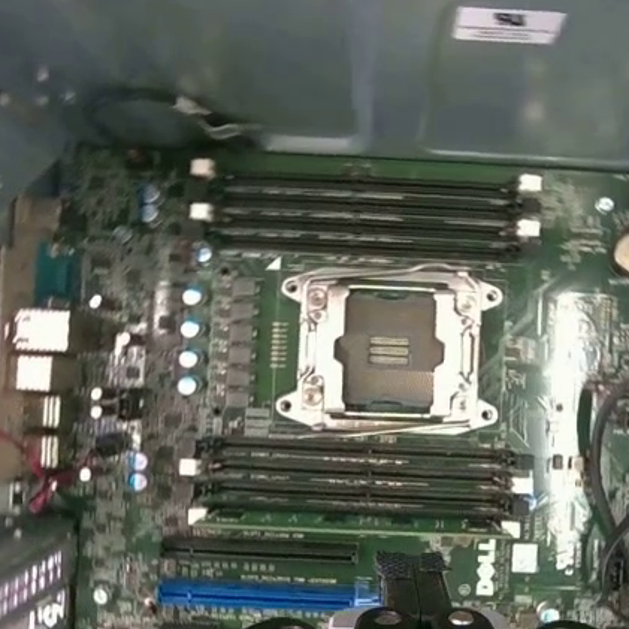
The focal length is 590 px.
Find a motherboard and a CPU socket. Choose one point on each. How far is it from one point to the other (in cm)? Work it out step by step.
Motherboard: pixel (335, 354), depth ≈ 27.7 cm
CPU socket: pixel (389, 344), depth ≈ 27.9 cm
Offset in the image plane ≈ 2.6 cm
Depth offset = 27.9 - 27.7 = 0.2 cm
Straight-line distance = sqrt(offset in the image plane^2 + depth offset^2) = sqrt(2.6^2 + 0.2^2) = 2.6 cm
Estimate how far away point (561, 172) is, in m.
0.284
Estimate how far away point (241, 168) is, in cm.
28.2
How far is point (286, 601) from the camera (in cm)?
27.1
